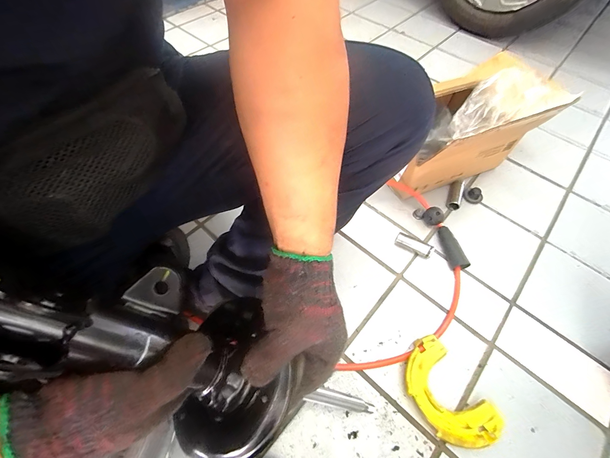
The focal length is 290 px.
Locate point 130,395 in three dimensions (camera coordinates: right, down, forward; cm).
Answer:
(-12.6, 12.1, 20.9)

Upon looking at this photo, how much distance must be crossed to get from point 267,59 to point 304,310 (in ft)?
0.671

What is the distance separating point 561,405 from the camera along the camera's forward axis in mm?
526

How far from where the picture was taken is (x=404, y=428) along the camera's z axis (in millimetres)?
494

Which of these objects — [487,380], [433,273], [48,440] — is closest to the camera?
[48,440]

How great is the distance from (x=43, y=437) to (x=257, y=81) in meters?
0.286

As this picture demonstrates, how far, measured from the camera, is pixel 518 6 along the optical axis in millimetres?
1063

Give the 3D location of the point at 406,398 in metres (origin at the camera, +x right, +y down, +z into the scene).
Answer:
(0.181, 0.302, 0.516)

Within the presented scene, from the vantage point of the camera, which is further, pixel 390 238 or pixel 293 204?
pixel 390 238

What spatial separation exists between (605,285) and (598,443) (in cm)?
33.9

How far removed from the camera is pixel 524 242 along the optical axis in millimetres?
713

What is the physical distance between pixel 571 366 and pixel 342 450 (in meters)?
0.502

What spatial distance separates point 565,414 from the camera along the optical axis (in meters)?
0.520

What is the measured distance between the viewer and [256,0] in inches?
7.97

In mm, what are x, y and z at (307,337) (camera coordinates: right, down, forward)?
(2, 97, 257)

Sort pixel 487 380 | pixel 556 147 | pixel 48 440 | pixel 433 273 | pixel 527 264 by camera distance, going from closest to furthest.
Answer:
1. pixel 48 440
2. pixel 487 380
3. pixel 433 273
4. pixel 527 264
5. pixel 556 147

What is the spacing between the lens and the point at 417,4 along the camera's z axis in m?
1.356

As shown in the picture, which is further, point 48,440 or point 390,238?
point 390,238

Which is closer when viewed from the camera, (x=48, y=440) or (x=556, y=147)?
(x=48, y=440)

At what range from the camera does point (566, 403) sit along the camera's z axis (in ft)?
1.732

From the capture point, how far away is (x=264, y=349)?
0.828 feet

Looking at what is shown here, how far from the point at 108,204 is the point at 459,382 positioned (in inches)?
24.45

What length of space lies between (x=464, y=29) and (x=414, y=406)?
1410 mm
